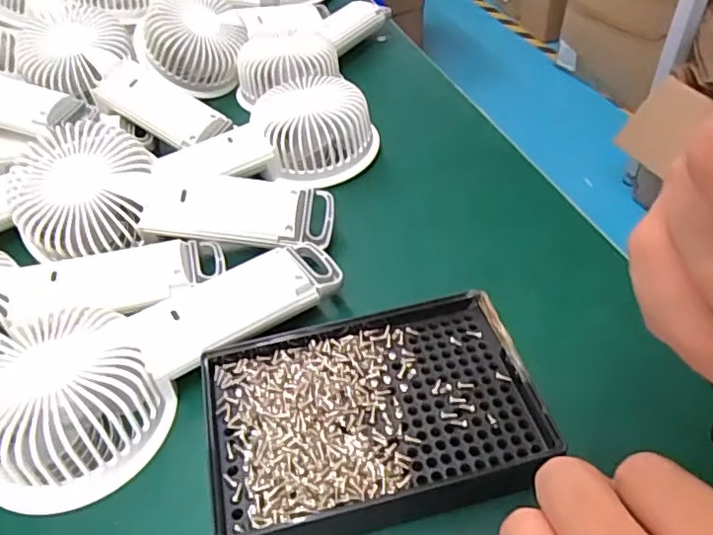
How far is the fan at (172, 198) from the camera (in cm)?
33.3
